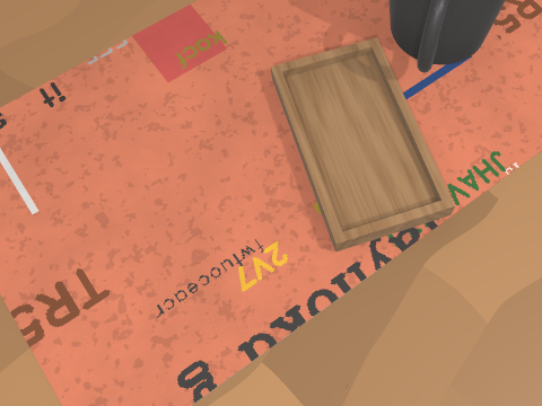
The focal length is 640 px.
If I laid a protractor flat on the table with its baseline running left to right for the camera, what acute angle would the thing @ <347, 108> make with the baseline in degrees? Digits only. 73
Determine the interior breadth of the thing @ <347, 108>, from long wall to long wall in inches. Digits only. 3
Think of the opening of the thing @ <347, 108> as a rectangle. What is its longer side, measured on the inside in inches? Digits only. 5
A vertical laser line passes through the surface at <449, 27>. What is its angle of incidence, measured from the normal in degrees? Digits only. 86
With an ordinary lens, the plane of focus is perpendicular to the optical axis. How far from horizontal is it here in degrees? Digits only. 25
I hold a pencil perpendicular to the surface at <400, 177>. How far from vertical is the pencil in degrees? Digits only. 0
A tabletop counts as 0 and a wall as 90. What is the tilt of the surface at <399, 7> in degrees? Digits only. 85
